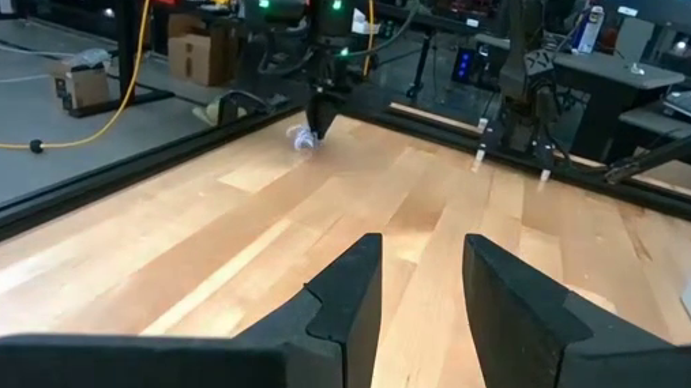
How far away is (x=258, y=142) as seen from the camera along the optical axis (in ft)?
2.00

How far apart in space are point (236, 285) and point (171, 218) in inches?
4.23

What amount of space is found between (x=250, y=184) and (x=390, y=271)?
0.633ft

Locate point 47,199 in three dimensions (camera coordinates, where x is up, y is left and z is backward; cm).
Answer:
(-0.4, 24.3, -38.0)

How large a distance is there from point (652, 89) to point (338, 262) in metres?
1.20

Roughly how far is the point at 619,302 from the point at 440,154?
13.68 inches

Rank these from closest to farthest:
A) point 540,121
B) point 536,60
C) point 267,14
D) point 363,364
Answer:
1. point 363,364
2. point 267,14
3. point 536,60
4. point 540,121

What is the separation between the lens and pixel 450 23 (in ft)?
10.29

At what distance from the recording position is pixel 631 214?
0.61m

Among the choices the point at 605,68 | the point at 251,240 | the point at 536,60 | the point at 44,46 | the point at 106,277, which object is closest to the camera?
the point at 106,277

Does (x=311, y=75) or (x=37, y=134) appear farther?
(x=37, y=134)

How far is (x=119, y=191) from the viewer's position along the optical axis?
1.431 feet

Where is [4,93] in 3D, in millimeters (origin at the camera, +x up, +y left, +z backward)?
(542, 1814, -2475)

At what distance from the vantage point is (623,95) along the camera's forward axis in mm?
973

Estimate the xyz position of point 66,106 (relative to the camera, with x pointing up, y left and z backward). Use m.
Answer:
(0.456, 1.444, -2.383)

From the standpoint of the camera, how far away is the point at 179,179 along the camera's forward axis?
475 mm

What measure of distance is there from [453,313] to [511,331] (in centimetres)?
30.4

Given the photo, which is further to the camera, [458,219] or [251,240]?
[458,219]

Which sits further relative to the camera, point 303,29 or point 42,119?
point 42,119

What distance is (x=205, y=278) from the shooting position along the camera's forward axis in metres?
0.35

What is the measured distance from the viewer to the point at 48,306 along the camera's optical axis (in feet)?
0.99

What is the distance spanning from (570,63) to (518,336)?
1.16m

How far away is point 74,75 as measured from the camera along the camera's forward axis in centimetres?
230.9
